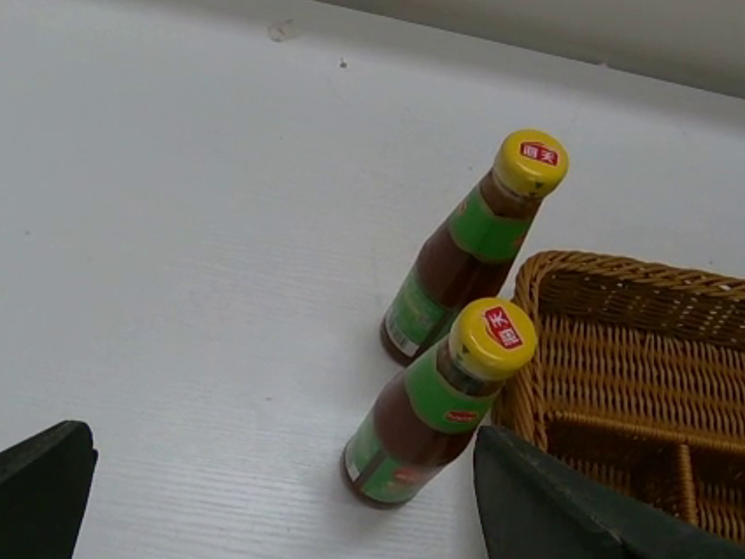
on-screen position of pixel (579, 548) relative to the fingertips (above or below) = below
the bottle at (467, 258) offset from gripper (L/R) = right 92 mm
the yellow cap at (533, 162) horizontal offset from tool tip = right 111 mm
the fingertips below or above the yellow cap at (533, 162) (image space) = below
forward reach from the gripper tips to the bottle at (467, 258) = 198 mm
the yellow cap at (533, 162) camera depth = 319 mm
